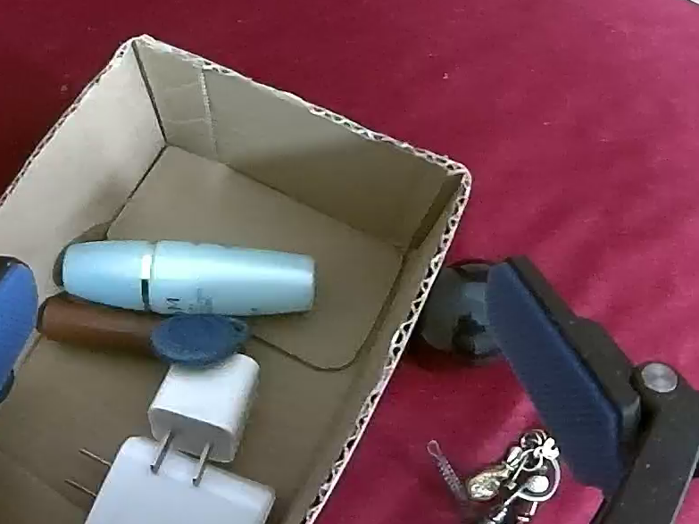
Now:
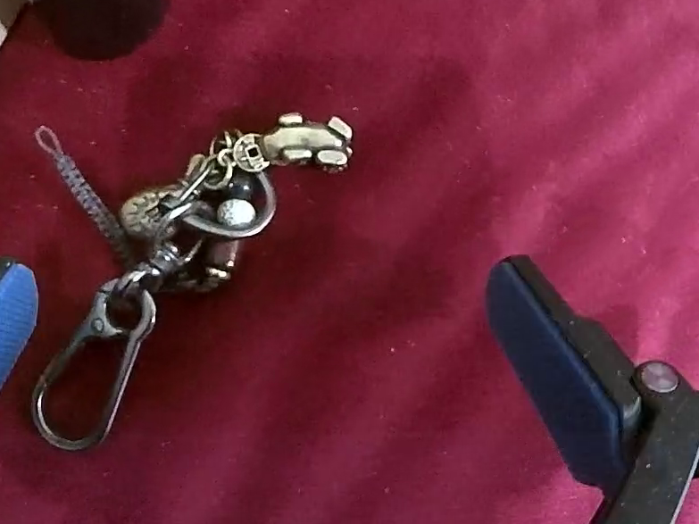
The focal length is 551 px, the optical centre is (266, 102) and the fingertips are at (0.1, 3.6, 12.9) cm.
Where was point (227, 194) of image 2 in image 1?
[534, 473]
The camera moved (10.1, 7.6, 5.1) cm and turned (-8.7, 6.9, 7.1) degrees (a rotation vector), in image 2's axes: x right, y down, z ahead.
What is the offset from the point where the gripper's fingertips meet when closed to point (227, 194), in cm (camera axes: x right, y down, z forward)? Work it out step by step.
In image 1: (534, 473)
Lens distortion: too large to triangulate
Depth ~ 12.6 cm
Right of the camera = (x - centre x) * depth / focal length = (227 - 266) * 12.6 / 551 = -0.9 cm
Down from the camera = (y - centre y) * depth / focal length = (194 - 102) * 12.6 / 551 = 2.1 cm
From the fingertips = (right, down, depth) - fingertips = (-0.9, 2.1, 12.6) - (0.1, 3.6, 12.9) = (-1.0, -1.5, -0.3) cm
If I closed now, would that point be between the fingertips? maybe
